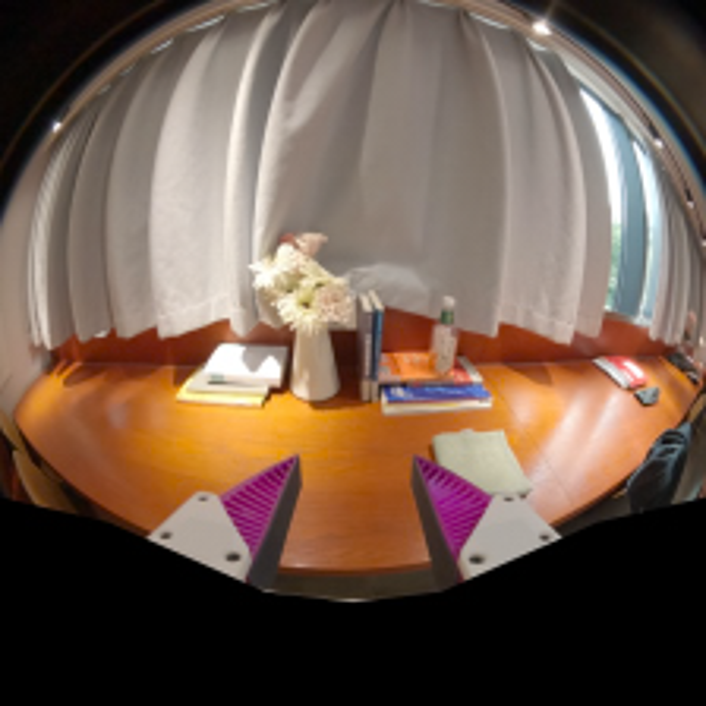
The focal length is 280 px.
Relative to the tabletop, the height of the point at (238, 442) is zero millimetres.
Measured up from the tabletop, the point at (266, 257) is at three hundred fifty-seven millimetres.
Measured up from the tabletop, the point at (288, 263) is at three hundred forty-four millimetres.
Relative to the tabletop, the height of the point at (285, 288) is two hundred ninety-six millimetres.
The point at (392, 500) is zero millimetres above the tabletop.
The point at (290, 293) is two hundred eighty-five millimetres above the tabletop.
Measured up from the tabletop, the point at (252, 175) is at five hundred fifty-three millimetres.
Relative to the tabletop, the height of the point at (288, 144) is six hundred fourteen millimetres.
